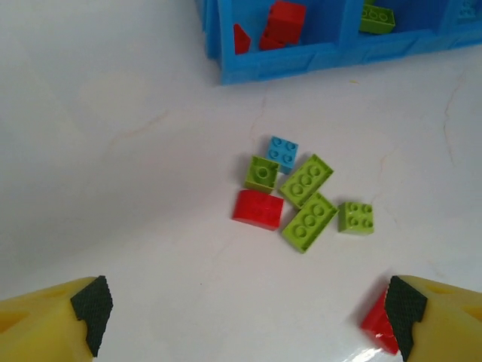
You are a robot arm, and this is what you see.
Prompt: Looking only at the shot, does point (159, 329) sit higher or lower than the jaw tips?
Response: In the shot, point (159, 329) appears lower than the jaw tips.

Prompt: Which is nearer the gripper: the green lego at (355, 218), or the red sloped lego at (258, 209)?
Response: closer: the red sloped lego

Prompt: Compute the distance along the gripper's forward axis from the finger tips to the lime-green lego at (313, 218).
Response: Looks like 19.8 cm.

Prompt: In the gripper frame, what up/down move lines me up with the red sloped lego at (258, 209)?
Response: The gripper's vertical error to the red sloped lego at (258, 209), expressed in its own frame, is 8.5 cm down.

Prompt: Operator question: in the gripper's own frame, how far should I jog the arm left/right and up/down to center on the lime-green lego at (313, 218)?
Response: You'd move 7.4 cm to the right and 10.0 cm down.

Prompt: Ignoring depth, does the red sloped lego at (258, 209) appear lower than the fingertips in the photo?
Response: No.

